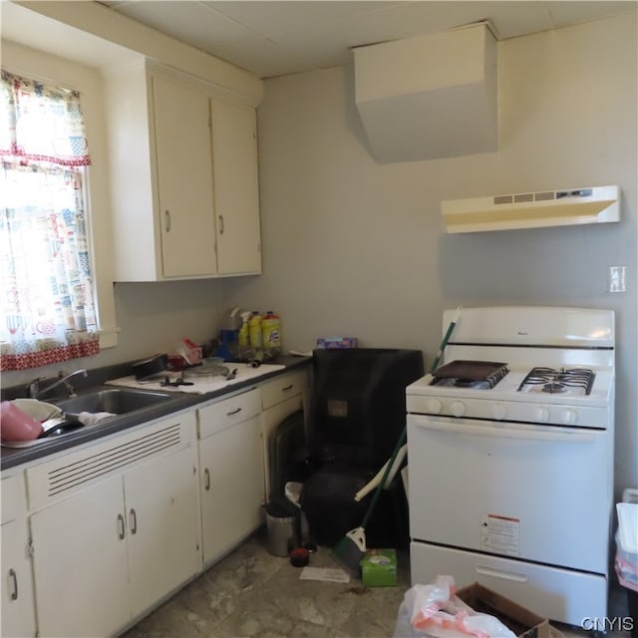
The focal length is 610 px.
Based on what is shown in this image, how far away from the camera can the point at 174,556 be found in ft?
8.00

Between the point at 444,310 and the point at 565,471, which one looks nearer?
the point at 565,471

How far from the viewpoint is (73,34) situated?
2303 mm

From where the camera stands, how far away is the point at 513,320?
2756mm

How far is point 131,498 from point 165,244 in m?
1.15

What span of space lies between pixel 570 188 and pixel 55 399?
2408 mm

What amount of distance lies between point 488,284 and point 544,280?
26 cm

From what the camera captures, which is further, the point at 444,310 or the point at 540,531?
the point at 444,310

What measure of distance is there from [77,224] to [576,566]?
243 cm

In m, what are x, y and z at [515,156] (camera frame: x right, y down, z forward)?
(0.92, -0.76, 2.84)

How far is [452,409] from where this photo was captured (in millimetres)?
2312

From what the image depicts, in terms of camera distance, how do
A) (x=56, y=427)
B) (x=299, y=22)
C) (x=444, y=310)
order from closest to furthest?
(x=56, y=427), (x=299, y=22), (x=444, y=310)

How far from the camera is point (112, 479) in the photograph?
2154mm

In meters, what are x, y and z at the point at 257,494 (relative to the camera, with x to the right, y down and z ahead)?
(-0.30, 0.86, 2.96)

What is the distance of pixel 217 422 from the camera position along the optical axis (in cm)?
266

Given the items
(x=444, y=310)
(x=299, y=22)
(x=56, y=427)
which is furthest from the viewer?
(x=444, y=310)

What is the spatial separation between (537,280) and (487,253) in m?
0.26

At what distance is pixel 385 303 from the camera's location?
3.20 metres

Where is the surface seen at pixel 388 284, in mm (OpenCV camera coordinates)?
(363, -180, 3178)

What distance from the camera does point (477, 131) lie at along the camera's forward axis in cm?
281

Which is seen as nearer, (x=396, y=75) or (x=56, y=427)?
(x=56, y=427)

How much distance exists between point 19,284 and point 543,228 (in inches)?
89.6

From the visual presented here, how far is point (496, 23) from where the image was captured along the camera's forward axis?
102 inches
